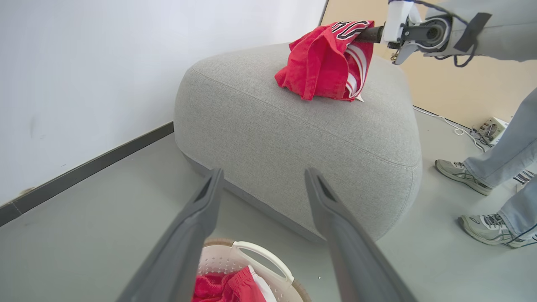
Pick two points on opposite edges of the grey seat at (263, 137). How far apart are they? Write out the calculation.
True span ≈ 52.8 cm
Edge pixels: (174, 125), (421, 159)
Apparent span = √((421 - 174)² + (159 - 125)²) = 249 px
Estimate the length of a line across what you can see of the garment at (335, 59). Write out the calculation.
True span ≈ 15.0 cm
Edge pixels: (288, 58), (370, 61)
Apparent span = √((370 - 288)² + (61 - 58)²) = 82 px
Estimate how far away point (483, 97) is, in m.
1.391
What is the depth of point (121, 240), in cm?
44.1
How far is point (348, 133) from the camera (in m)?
0.353
